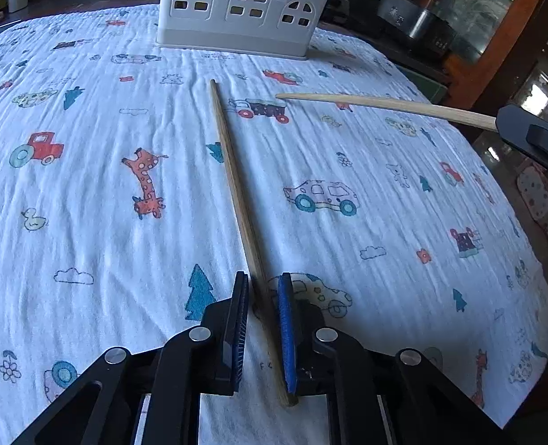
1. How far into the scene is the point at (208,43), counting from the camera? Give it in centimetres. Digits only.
25.9
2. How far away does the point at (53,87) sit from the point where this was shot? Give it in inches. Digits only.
6.5
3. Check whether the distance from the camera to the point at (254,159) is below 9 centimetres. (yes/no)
No.
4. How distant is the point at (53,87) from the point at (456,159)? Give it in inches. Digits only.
17.9
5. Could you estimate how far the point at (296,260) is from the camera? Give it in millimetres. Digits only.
144
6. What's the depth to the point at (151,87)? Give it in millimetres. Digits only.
193
